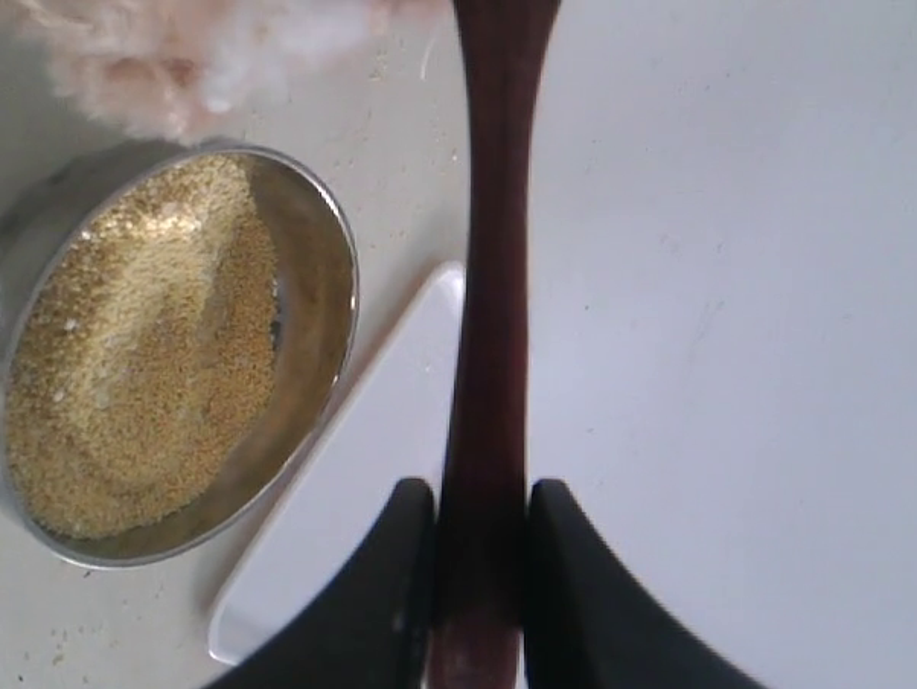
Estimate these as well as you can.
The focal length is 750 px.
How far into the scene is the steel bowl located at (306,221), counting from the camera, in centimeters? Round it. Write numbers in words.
Twenty-seven centimetres

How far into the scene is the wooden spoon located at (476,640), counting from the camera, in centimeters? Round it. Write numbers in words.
Ten centimetres

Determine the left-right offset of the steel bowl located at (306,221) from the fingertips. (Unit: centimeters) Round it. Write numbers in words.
Left: six centimetres

